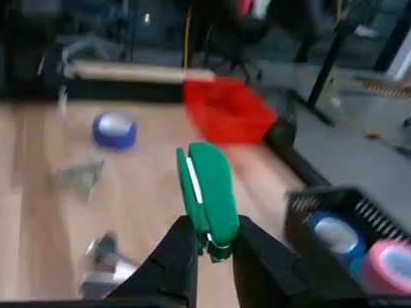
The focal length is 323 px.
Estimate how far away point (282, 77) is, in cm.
394.6
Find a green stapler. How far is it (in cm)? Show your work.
Location: (207, 197)
Endpoints: (184, 206), (235, 198)
Size in the image = sqrt((235 - 184)^2 + (206 - 198)^2) = 52 px
Real size ≈ 1.6 cm
Depth = focal length * real size / size in the image = 323 * 1.6 / 52 = 9.9 cm
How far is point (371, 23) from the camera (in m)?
4.677
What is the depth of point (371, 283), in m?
0.290
